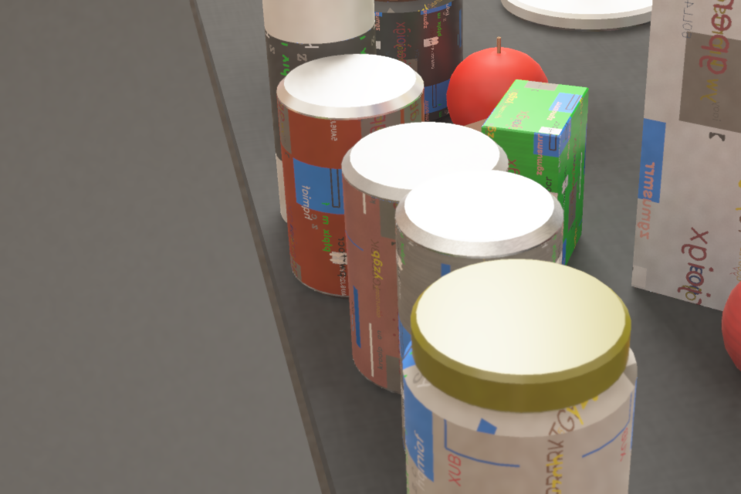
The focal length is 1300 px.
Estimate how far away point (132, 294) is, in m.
2.275
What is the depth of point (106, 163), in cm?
272.4
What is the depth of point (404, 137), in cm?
58.9
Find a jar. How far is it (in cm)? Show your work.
Position in the image: (519, 383)
Endpoints: (403, 376), (636, 376)
Size in pixels = 636 - 403 = 233 px
True size ≈ 7.6 cm
Distance = focal length * true size / size in pixels = 1300 * 7.6 / 233 = 42.4 cm
